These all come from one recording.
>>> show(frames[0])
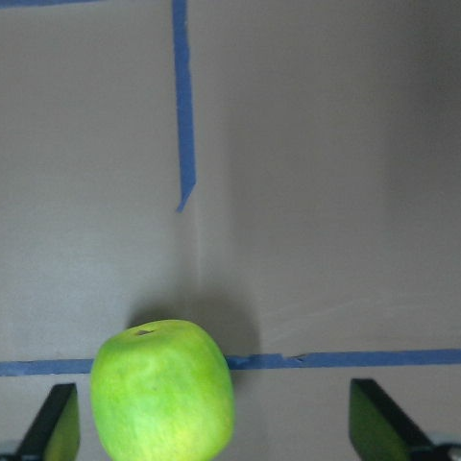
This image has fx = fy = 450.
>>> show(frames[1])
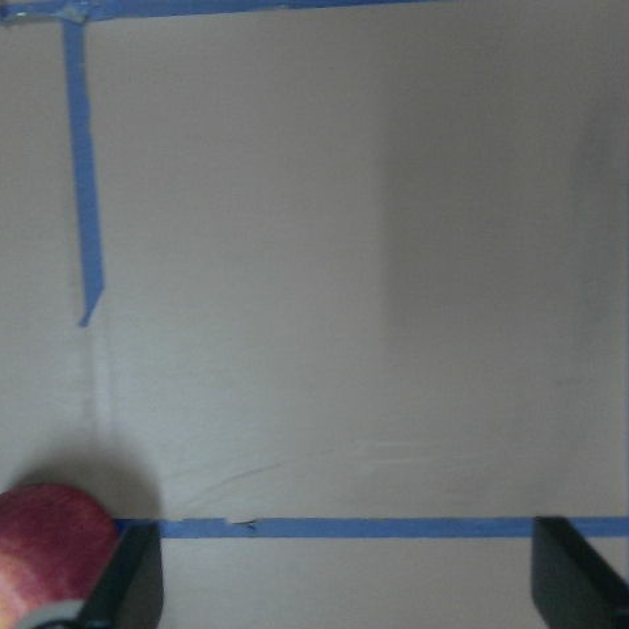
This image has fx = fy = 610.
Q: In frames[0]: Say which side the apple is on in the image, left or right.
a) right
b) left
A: b
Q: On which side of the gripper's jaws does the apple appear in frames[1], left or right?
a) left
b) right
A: a
